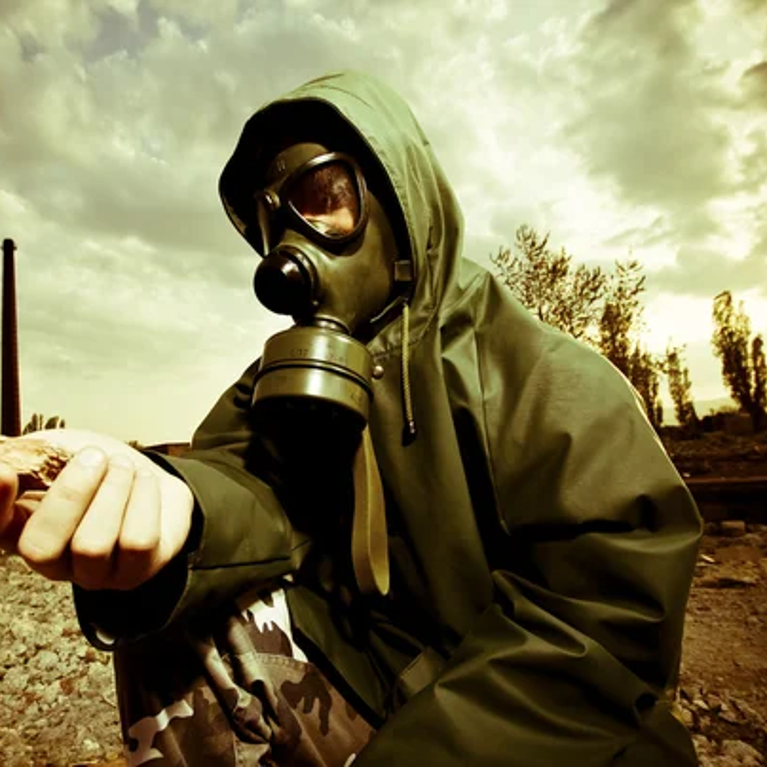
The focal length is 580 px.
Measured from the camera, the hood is 0.55 meters away.
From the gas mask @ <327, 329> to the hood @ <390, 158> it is 0.19 meters.
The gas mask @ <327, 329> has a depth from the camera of 0.50 meters.
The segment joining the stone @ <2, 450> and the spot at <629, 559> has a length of 0.38 meters.
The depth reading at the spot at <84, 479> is 0.29 meters.
